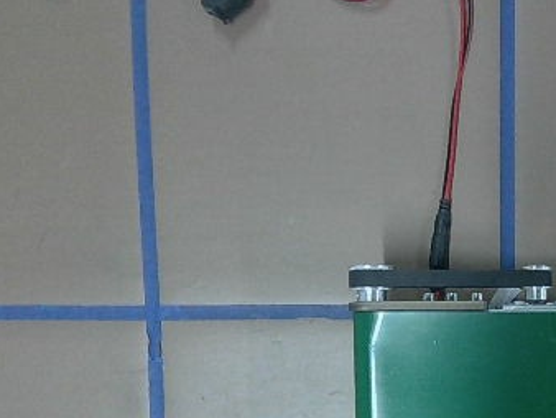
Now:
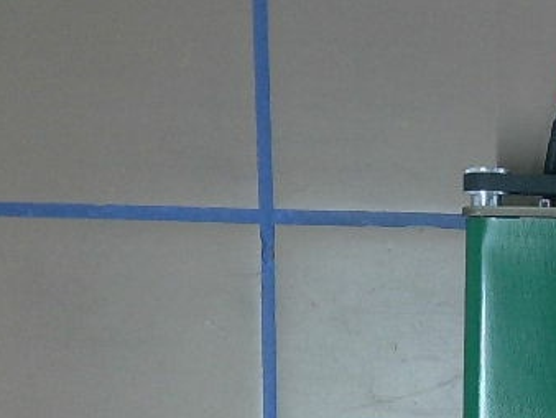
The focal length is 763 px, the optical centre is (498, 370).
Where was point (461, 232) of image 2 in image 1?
[350, 324]
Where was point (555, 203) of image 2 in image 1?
[439, 296]
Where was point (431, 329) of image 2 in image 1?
out of view
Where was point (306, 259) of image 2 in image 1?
[195, 354]
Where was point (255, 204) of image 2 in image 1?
[141, 301]
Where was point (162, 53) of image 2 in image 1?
[41, 155]
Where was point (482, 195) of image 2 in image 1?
[368, 290]
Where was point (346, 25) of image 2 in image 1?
[230, 127]
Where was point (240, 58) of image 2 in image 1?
[123, 159]
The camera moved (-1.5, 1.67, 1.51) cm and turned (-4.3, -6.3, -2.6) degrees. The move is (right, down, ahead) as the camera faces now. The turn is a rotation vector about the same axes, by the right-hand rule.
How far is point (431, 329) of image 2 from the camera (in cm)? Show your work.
Match in image 1: out of view, so can't triangulate
Depth ≈ 51.5 cm
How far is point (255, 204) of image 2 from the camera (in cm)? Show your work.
Match in image 1: (141, 301)
Lens distortion: small
With the camera's turn undone = (141, 301) rotated by (4.3, 6.3, 2.6) degrees = (240, 233)
Parallax in y = 233 − 204 = 29 px
Pixels from centre = 233 − 370 = -137 px
Depth = (focal length × move down − pixels from centre × move ahead) ÷ parallax = (763 × 1.67 − (-137) × 1.51) ÷ 29 = (1274.21 − (-206.87)) ÷ 29 = 1481.08 ÷ 29 = 51.1 cm
